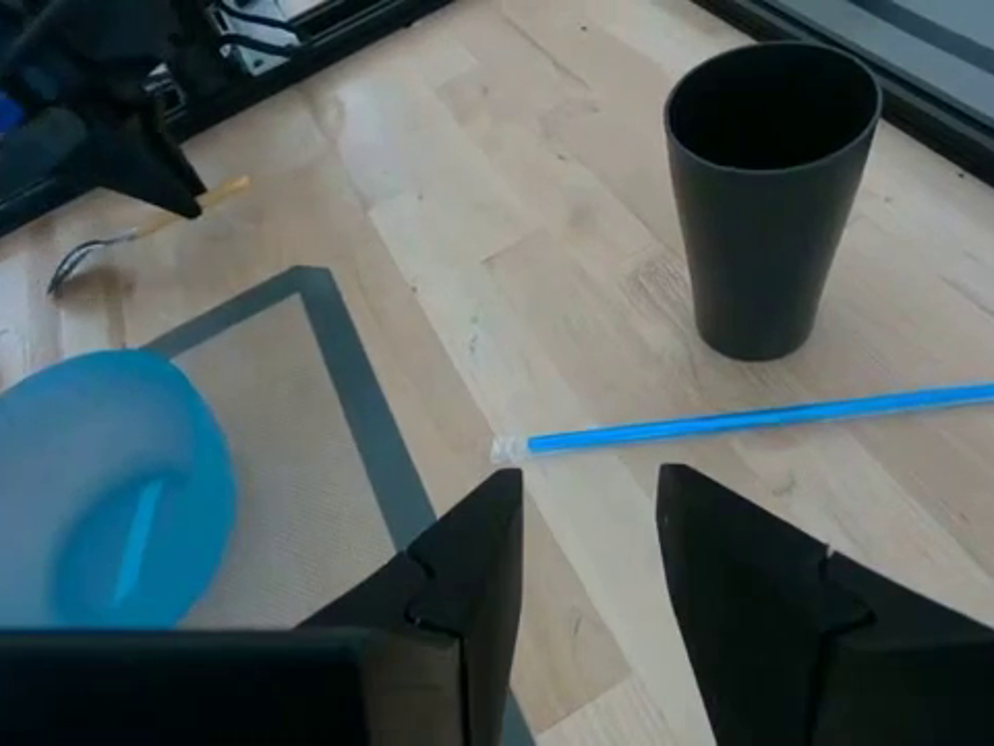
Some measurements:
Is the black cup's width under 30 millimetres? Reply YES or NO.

NO

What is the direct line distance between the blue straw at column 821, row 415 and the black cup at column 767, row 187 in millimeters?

126 millimetres

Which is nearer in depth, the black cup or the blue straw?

the black cup

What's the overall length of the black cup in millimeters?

136 millimetres

